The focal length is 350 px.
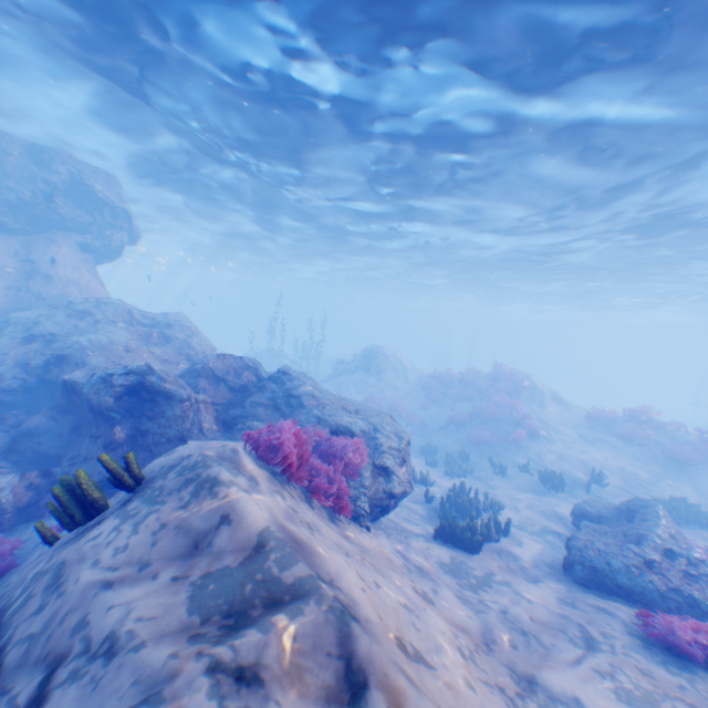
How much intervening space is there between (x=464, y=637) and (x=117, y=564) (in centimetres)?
437

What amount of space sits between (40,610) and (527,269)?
110ft

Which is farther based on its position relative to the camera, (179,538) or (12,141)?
(12,141)

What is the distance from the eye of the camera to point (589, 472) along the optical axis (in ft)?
53.0

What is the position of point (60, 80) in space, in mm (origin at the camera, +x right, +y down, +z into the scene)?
(-10066, -9384, 12133)

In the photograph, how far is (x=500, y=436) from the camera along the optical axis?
64.4 feet

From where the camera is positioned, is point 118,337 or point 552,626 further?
point 118,337

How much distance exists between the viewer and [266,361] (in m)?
35.9

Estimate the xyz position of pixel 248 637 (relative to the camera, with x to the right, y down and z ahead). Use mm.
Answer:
(-769, 2065, 2576)

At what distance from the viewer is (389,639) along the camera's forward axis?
3.34 m

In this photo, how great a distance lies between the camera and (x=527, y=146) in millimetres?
12633

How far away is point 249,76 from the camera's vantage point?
1082cm

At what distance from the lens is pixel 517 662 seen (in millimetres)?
4852

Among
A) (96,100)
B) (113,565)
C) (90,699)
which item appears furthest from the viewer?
(96,100)

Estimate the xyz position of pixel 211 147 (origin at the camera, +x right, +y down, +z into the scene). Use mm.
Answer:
(-6259, -9084, 15586)

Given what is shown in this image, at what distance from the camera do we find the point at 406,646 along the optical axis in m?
3.49

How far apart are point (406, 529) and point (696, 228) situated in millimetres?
21002

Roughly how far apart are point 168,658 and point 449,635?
12.2ft

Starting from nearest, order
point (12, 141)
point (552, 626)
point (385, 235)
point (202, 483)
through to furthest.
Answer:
point (202, 483), point (552, 626), point (12, 141), point (385, 235)

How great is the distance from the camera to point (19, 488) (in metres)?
7.55

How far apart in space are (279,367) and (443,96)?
9701 mm

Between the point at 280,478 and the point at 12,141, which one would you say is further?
the point at 12,141

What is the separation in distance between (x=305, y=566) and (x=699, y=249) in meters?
27.9
